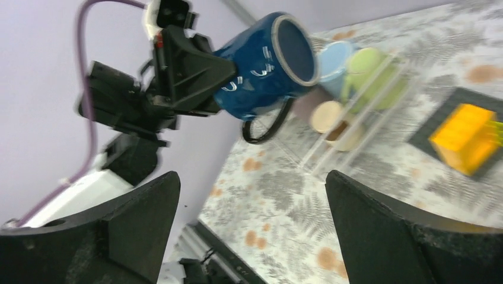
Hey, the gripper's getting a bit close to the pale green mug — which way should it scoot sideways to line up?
right
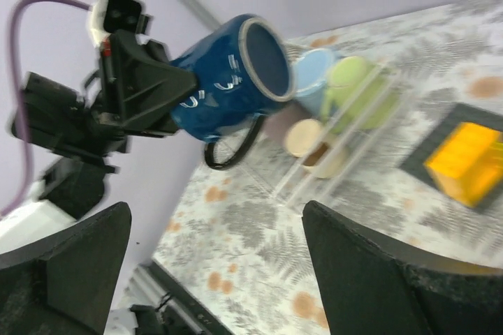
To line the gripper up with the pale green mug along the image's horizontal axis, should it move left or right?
right
